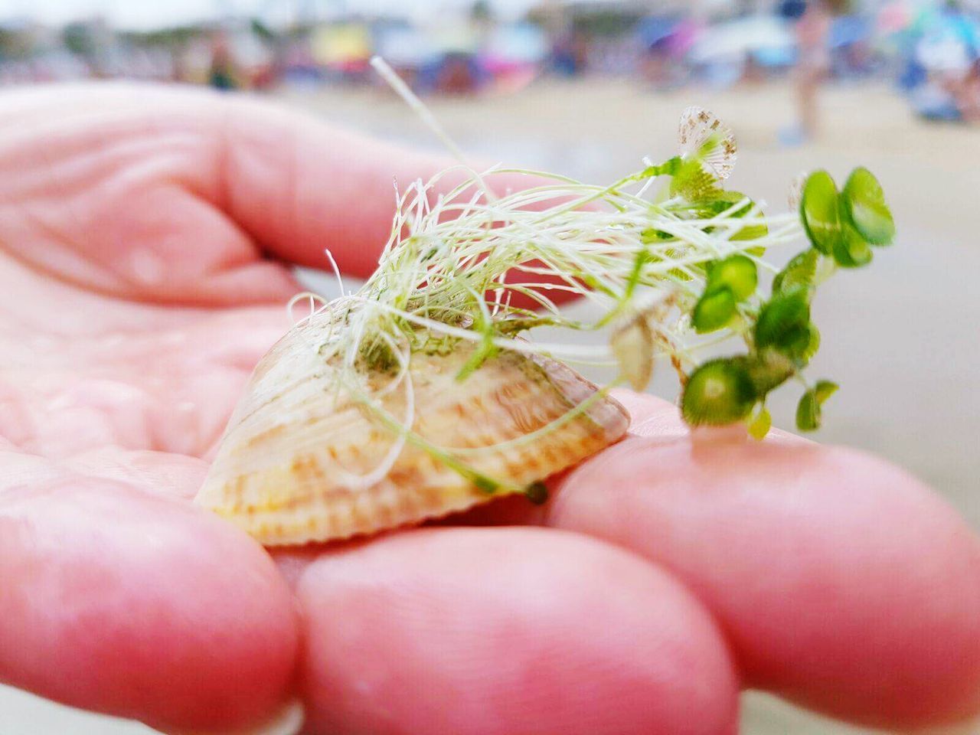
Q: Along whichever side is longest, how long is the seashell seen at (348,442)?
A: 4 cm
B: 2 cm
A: B
